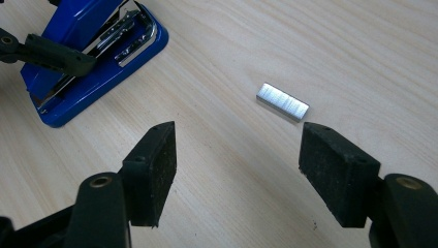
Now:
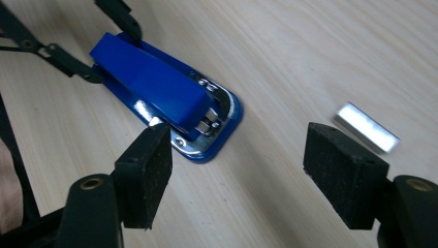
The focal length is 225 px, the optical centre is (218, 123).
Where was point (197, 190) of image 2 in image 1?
hidden
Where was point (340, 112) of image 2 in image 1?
[260, 92]
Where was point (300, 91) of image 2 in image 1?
[226, 81]
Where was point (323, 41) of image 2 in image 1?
[240, 35]
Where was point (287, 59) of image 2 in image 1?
[211, 55]
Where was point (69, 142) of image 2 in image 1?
[23, 169]
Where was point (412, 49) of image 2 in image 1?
[311, 29]
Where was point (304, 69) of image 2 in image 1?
[227, 62]
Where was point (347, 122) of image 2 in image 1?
[267, 100]
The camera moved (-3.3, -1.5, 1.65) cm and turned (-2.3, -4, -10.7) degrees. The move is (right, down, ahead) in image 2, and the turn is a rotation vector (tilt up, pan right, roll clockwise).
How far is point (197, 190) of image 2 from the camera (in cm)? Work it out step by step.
Match in image 1: hidden, so can't triangulate
Estimated depth ~ 15.9 cm
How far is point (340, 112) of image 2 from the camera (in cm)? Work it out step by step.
Match in image 1: (260, 92)
Lens distortion: small
With the camera's turn undone = (260, 92) rotated by (2.3, 4, 10.7) degrees = (283, 92)
Parallax in x = 283 - 340 = -57 px
Pixels from centre = 283 - 218 = 65 px
Depth = (focal length * move right - pixels from centre * move ahead) / parallax = (225 * (-3.3) - 65 * 1.65) / (-57) = (-742.5 - 107.25) / (-57) = -849.75 / (-57) = 14.9 cm
